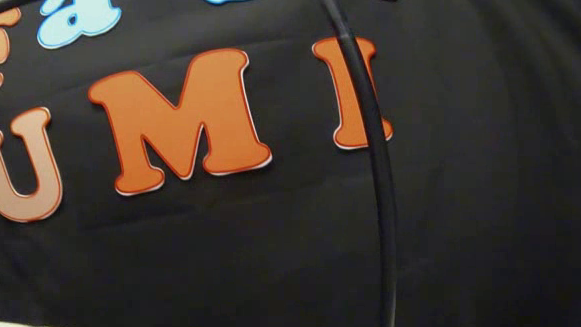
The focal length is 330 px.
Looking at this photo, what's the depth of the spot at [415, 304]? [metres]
0.895 metres

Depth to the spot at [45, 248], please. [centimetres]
65.4 centimetres

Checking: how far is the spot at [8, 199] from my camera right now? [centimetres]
59.8 centimetres

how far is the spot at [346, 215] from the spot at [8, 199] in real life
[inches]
35.9 inches

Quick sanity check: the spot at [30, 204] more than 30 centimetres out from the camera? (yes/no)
yes

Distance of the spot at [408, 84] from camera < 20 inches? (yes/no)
no

